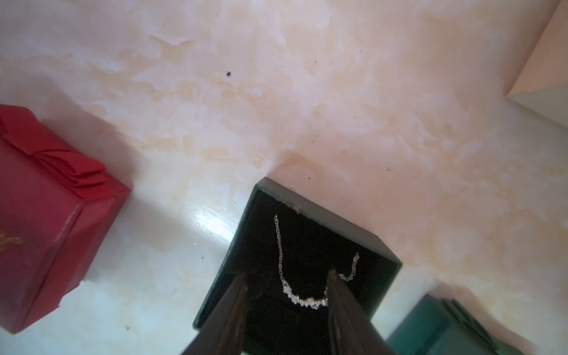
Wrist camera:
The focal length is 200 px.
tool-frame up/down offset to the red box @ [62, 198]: 1.3 inches up
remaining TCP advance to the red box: 0.7 inches
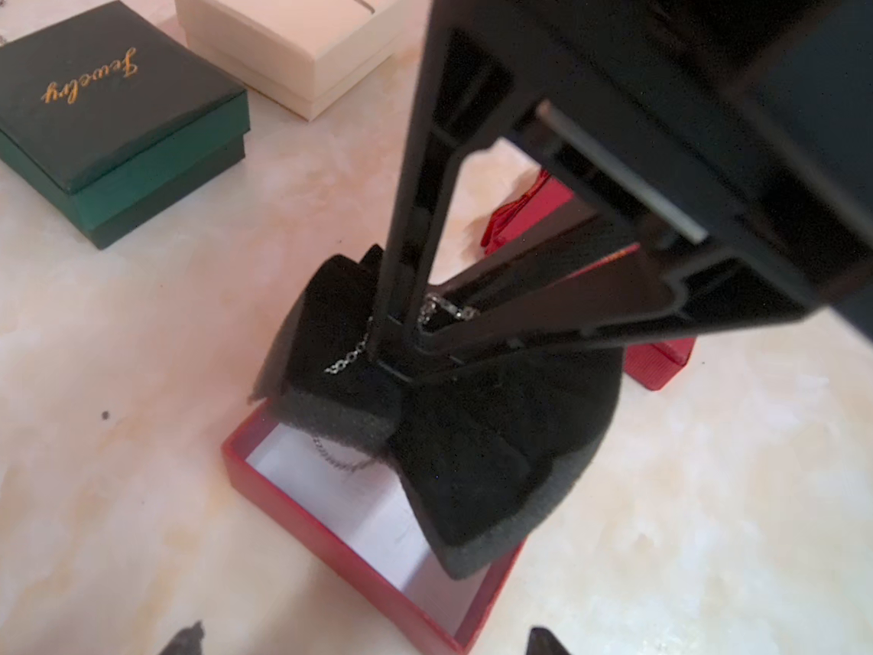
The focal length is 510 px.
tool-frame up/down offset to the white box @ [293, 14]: 4.5 inches up
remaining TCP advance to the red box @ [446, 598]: 1.8 inches
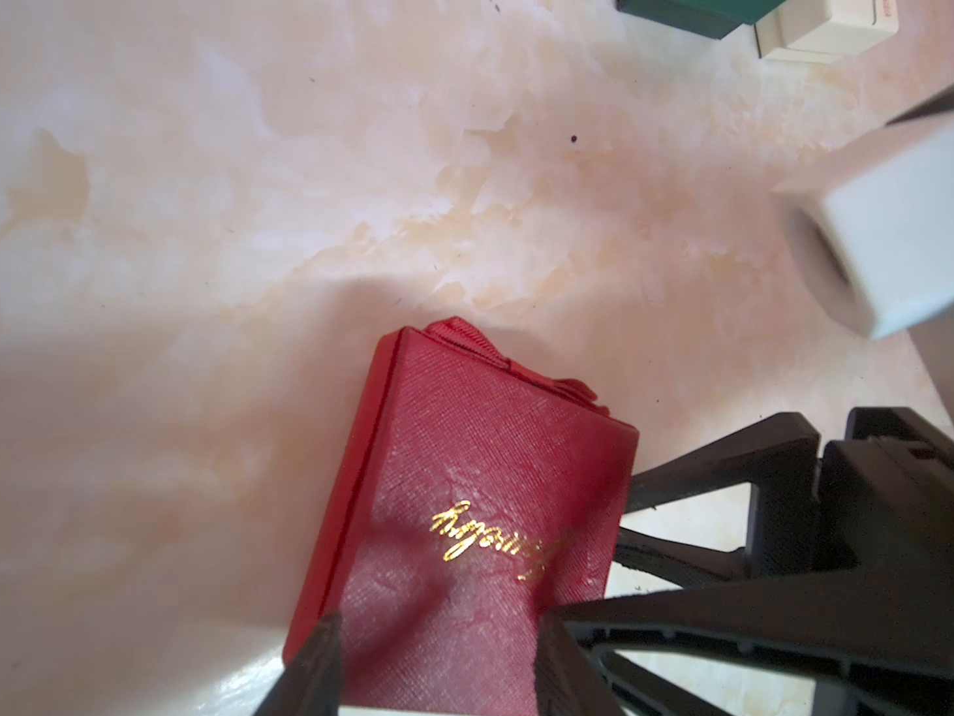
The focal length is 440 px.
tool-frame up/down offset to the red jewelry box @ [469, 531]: 0.4 inches up
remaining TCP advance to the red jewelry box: 0.7 inches
